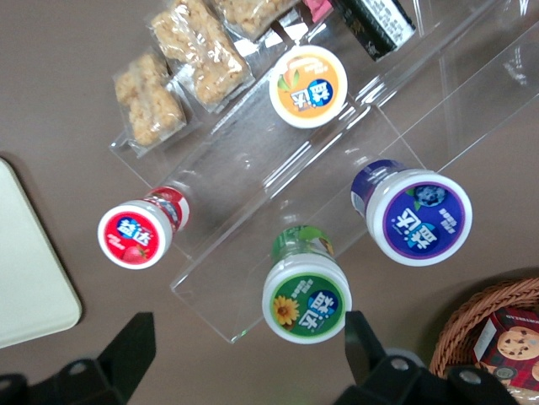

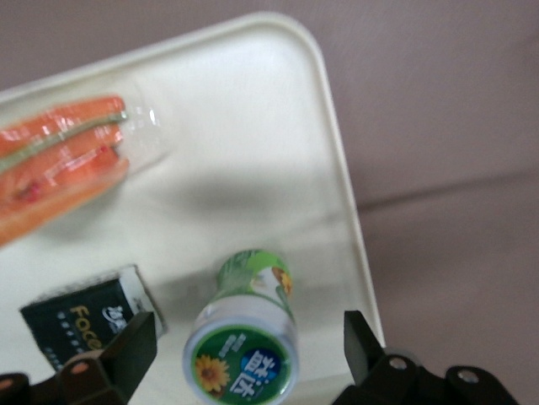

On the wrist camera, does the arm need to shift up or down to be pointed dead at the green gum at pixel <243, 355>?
down

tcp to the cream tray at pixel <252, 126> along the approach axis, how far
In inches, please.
approx. 2.3 in

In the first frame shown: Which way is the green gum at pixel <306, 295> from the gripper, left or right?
right

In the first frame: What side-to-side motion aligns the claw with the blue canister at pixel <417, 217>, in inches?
right: 3.5 in

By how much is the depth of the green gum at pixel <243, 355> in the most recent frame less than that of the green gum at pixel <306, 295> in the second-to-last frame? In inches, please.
2.0 in

